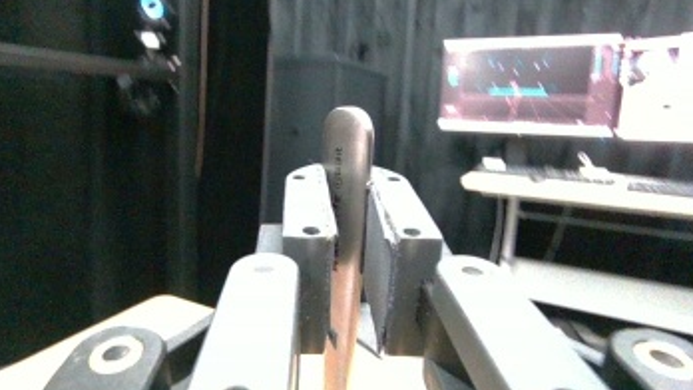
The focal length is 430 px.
The distance from the camera to the monitor at [528, 86] is 1.6m.
The breadth of the monitor at [528, 86] is about 0.4m.
